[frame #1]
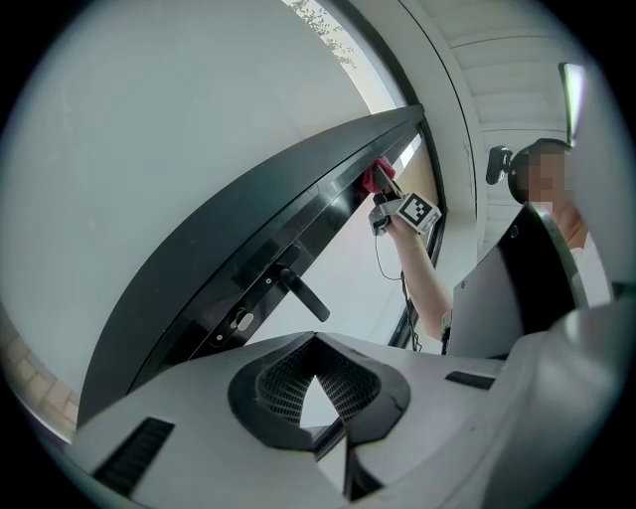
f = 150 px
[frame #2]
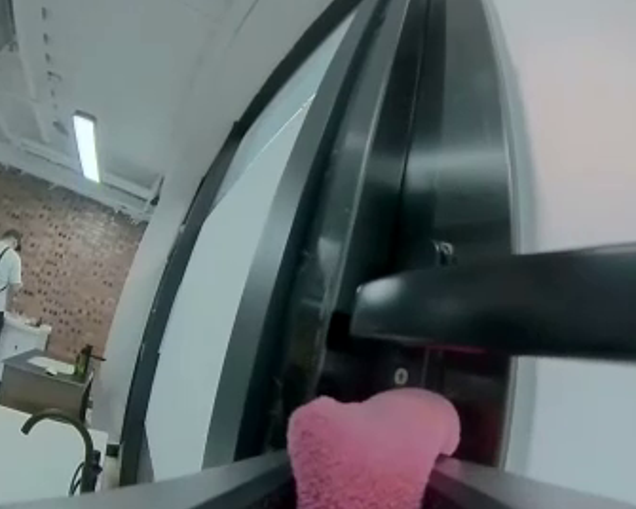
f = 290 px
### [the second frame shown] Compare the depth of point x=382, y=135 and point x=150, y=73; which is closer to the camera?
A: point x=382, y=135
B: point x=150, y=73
A

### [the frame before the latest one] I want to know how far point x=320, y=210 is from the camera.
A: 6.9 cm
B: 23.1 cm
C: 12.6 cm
B

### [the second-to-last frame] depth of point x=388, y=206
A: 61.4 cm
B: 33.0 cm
B

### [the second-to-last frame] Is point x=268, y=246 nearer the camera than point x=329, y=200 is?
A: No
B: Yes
B

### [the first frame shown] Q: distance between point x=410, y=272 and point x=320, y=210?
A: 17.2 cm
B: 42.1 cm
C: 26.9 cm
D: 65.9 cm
C

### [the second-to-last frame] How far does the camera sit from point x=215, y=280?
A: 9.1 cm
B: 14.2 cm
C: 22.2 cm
B

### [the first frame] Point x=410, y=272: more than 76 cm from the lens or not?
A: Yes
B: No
B

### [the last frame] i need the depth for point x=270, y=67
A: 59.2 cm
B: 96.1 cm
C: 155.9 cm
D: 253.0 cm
C

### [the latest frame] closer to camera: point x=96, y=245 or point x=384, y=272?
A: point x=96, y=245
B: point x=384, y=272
B

